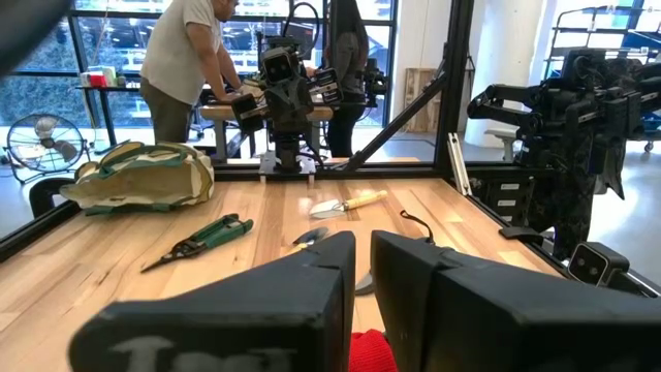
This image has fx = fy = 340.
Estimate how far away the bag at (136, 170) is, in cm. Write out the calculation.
Actual span ~ 11.4 cm
Endpoints: (135, 142), (138, 209)
Apparent span = sqrt((138 - 135)**2 + (209 - 142)**2) = 67 px
Depth = focal length * actual span / apparent span = 340 * 11.4 / 67 = 57.9 cm
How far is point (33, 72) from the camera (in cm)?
386.9
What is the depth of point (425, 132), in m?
5.116
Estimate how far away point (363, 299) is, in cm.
37.9
